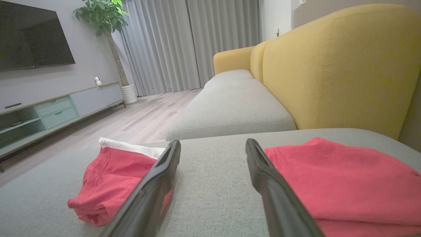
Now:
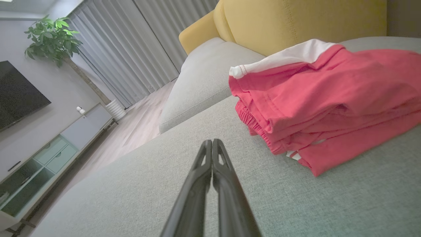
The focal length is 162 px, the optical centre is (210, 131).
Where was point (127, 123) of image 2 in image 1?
[135, 110]
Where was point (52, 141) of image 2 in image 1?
[59, 98]
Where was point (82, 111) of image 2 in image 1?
[98, 82]
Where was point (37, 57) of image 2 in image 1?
[82, 19]
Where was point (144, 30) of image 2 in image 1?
[186, 37]
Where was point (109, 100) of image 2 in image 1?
[127, 83]
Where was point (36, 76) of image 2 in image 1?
[73, 35]
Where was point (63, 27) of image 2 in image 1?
[117, 5]
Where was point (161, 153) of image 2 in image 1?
hidden
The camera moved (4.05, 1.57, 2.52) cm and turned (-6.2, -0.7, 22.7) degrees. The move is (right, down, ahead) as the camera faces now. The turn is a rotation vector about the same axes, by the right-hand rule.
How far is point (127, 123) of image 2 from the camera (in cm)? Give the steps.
Same point in image 1: (135, 110)
Lens distortion: small
Without the rotation = (135, 110) rotated by (6.2, 0.7, -22.7) degrees = (131, 123)
Shift in x = 131 - 127 = 4 px, too small to triangulate
Depth by eye ≈ 272.4 cm
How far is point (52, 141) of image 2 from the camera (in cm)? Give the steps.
Same point in image 1: (59, 98)
Lens distortion: too large to triangulate
Depth by eye ≈ 190.3 cm
